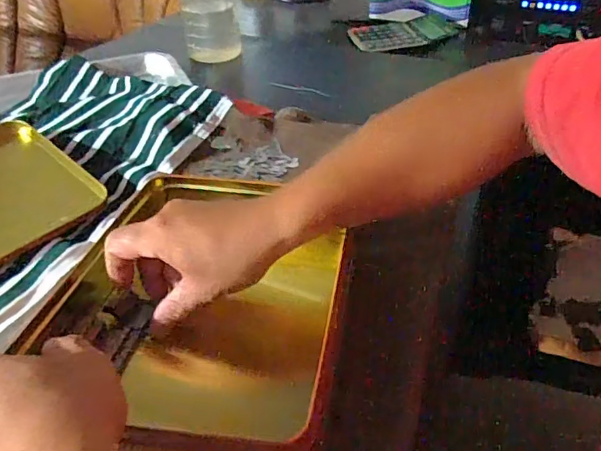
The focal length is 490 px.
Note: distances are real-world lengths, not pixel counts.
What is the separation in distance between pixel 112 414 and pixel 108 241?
15.0 cm

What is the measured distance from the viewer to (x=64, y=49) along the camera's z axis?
1.68 metres

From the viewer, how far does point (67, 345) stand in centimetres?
30.1

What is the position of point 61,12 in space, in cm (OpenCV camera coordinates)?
(-76.6, -68.8, 160.5)

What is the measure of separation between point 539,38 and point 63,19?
1.46 m

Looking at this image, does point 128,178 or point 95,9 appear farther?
point 95,9

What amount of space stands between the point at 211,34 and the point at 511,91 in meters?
0.63

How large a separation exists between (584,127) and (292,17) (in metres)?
1.07

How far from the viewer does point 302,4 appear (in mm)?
1253

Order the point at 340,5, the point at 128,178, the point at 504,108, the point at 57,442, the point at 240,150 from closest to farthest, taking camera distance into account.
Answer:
the point at 57,442, the point at 504,108, the point at 128,178, the point at 240,150, the point at 340,5

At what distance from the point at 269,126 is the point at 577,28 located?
70.3 centimetres

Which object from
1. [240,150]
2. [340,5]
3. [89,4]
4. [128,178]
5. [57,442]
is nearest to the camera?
[57,442]

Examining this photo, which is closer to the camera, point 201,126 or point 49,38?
point 201,126

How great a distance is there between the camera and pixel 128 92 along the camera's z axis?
69.8 centimetres

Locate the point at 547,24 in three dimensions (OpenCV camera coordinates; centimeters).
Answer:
(49.8, -40.7, 91.8)

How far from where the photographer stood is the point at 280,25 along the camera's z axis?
1.22 m

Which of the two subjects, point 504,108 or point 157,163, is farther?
point 157,163

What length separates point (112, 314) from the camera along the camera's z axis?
1.328ft

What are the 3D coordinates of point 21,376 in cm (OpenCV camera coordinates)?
(-13.2, 7.1, 25.5)

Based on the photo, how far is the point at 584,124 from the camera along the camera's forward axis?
1.000 feet

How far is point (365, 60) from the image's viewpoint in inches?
36.58

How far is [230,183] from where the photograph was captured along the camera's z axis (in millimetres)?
475
